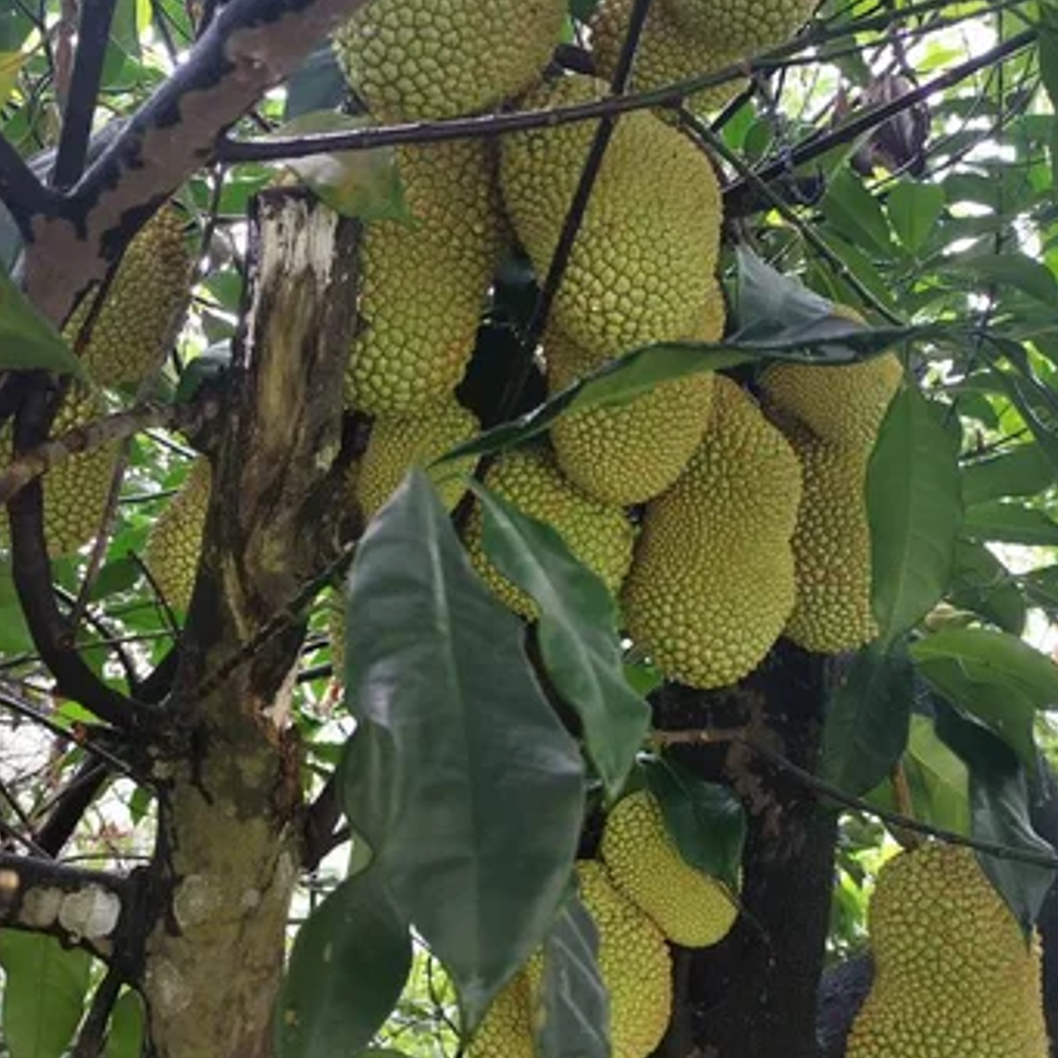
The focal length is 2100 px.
The direct distance between the green leaf @ [454, 752] and the jackfruit @ [947, 1022] works out to 0.84 meters.
Seen from the camera, the jackfruit @ [947, 1022] lies at a depth of 1.74 meters.
The true width of the green leaf @ [454, 752] is 0.11 meters.
The distance from the camera to the green leaf @ [454, 752] comes out to 1.06 meters.
